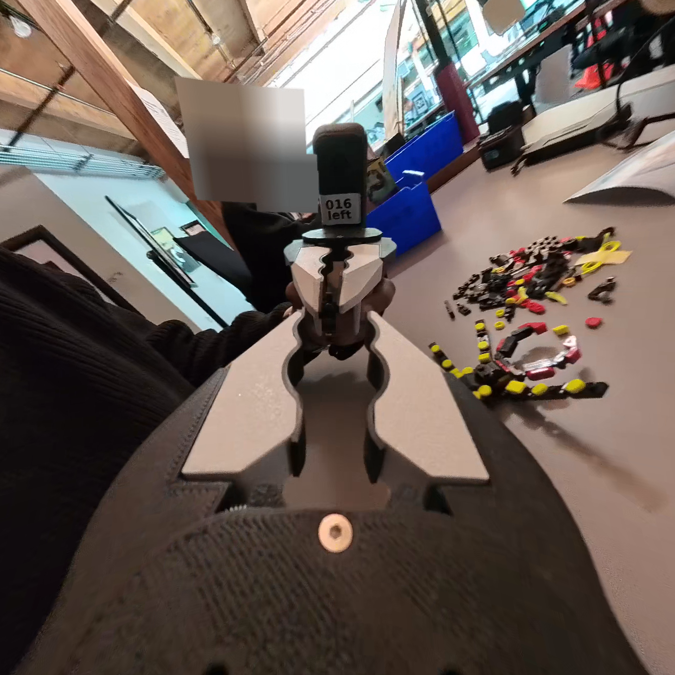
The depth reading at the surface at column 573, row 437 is sixteen centimetres.
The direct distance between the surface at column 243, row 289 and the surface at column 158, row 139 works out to one hundred twenty centimetres.
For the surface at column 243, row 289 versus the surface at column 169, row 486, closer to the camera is the surface at column 169, row 486.
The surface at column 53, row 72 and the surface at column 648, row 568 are five hundred twenty-eight centimetres apart.
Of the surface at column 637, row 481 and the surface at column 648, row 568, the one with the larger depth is the surface at column 637, row 481.
